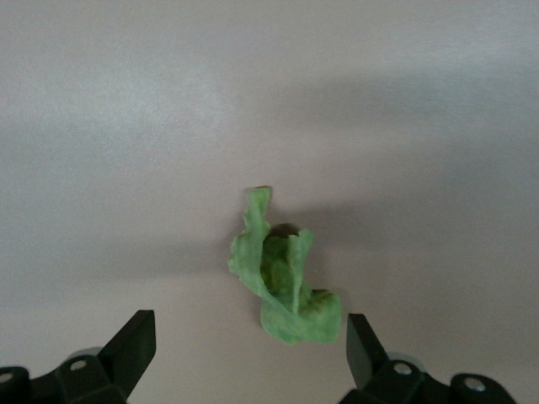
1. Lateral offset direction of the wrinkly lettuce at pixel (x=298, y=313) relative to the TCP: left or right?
Right.
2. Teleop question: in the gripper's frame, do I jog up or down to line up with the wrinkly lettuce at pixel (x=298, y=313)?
Down.
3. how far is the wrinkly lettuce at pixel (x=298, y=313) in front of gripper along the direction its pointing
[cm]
6.5 cm.
